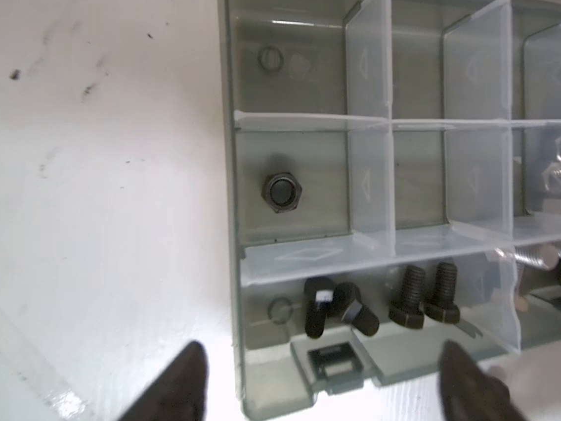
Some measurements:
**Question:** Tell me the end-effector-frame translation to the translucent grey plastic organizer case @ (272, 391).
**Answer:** left by 1.0 in, then down by 3.1 in, then forward by 1.6 in

